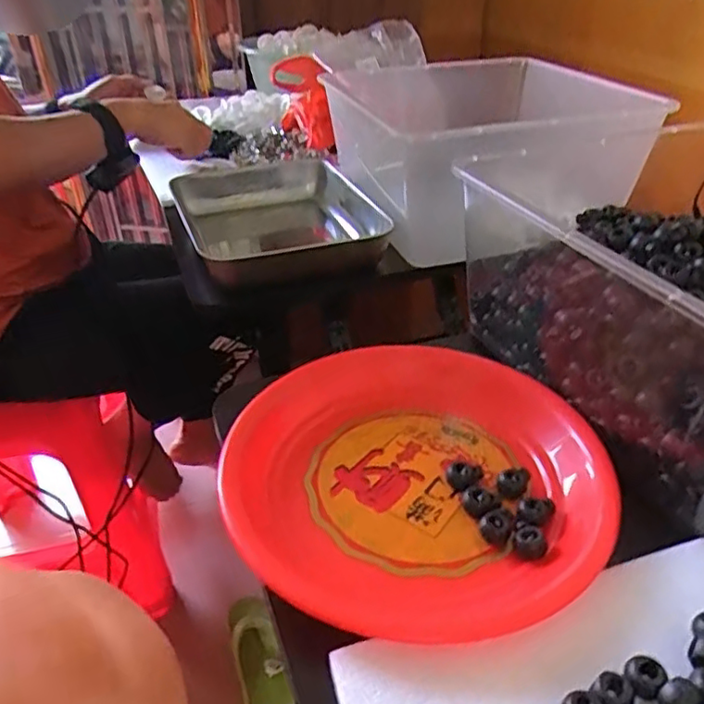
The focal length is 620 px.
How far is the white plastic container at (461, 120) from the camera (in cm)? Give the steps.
Edge pixels: (333, 131), (678, 102)
Real size ≈ 40.5 cm
Size in the image = sqrt((678 - 333)^2 + (131 - 102)^2) = 346 px
Depth = focal length * real size / size in the image = 620 * 40.5 / 346 = 72.6 cm
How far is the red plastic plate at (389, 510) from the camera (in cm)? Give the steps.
Edge pixels: (217, 493), (620, 493)
Real size ≈ 24.7 cm
Size in the image = 620 - 217 = 403 px
Depth = focal length * real size / size in the image = 620 * 24.7 / 403 = 38.0 cm
